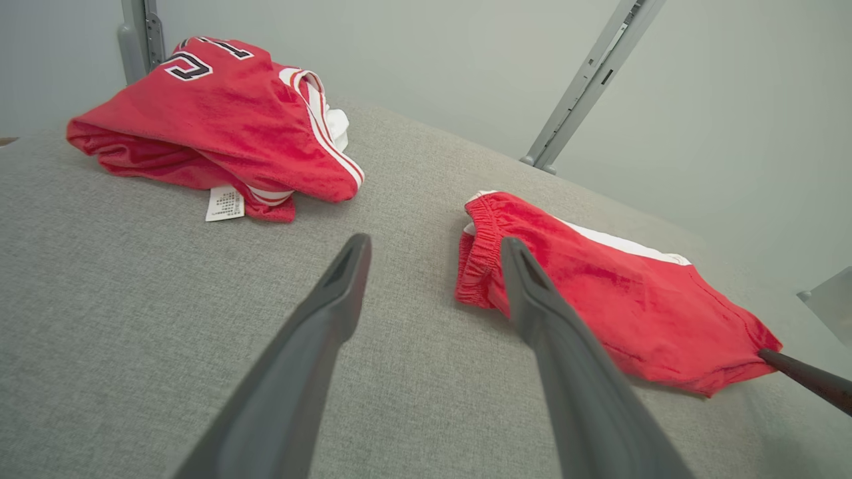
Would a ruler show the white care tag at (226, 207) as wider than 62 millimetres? nope
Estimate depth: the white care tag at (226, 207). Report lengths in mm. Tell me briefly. Roughly 230 millimetres from the viewpoint.
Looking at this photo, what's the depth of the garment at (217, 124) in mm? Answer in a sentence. It's about 212 millimetres away.
